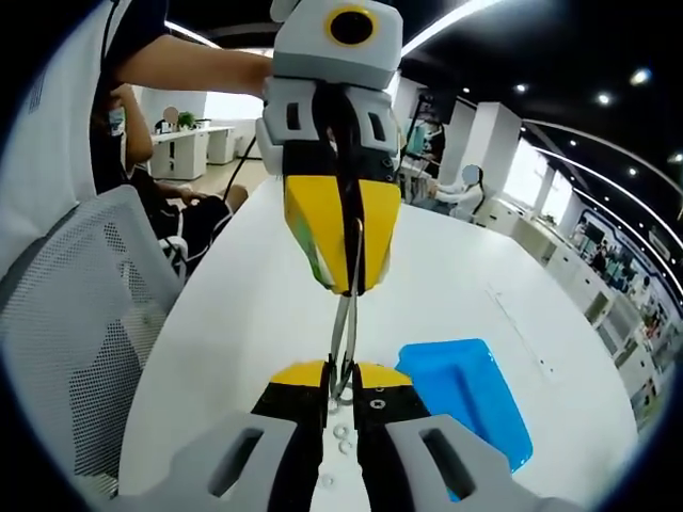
Which one is less deep in the scene, the point at 398,330 or the washers at 339,432?
The nearer to the camera, of the point at 398,330 and the washers at 339,432, is the washers at 339,432.
Quick one: how much further out is the point at 215,282 than the point at 175,372 (millimetres)? A rough figure will do.
Taking the point at 175,372 as the reference, the point at 215,282 is farther away by 118 millimeters.
Compute the depth of the point at 174,280 in camera coordinates. Answer in millimetres. A rough figure will do.
The depth at the point at 174,280 is 238 millimeters.
From where the camera is, is the point at 270,123 the more distant one compared to the point at 409,404?
Yes.
What is the distance between the camera and the point at 494,237 (millimetres)? A rough figure will do.
The distance between the camera and the point at 494,237 comes out to 828 millimeters.
Roughly how far is the point at 494,237 from the washers at 339,432 in the actual scene (millimetres)? A rough figure will do.
The actual distance between the point at 494,237 and the washers at 339,432 is close to 980 millimeters.
